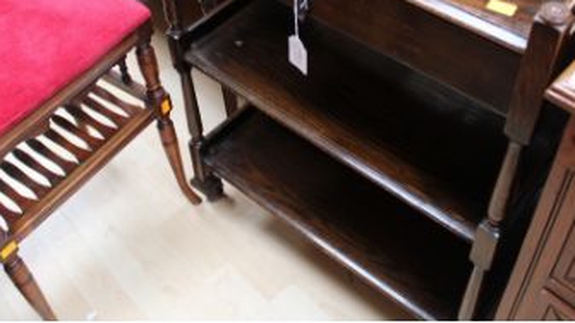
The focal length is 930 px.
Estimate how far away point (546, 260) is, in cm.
119.1
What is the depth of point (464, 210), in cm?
133.9
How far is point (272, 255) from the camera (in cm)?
176.3
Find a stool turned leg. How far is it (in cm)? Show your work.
Position in the image: (163, 117)
Endpoints: (141, 42), (193, 203)
Span in pixels = √((193 − 141)² + (203 − 42)²) = 169 px
True span ≈ 30.7 cm
Distance from the camera = focal length × true span ÷ span in pixels = 930 × 30.7 ÷ 169 = 168.9 cm
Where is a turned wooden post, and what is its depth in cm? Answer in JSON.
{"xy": [174, 19], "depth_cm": 159.8}
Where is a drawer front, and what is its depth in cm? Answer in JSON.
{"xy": [344, 2], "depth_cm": 125.7}
